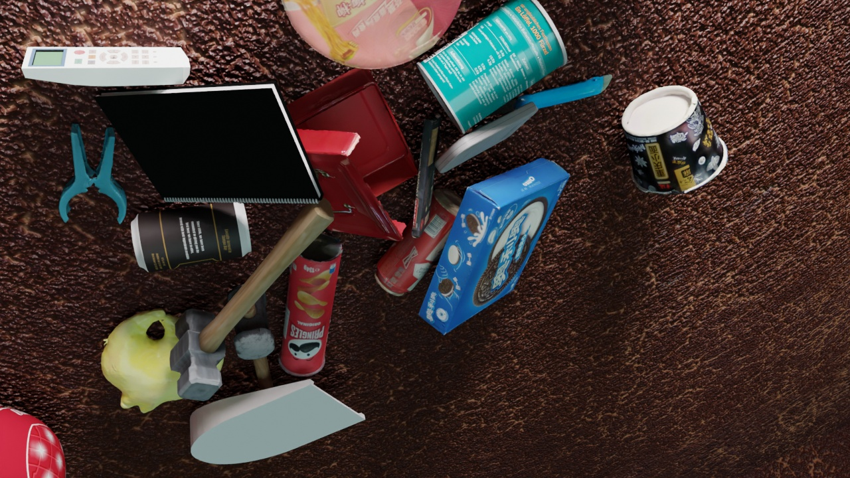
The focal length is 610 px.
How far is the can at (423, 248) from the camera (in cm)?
88.9
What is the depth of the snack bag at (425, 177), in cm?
78.2
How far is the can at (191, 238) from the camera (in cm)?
74.2
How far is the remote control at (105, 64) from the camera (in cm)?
59.7
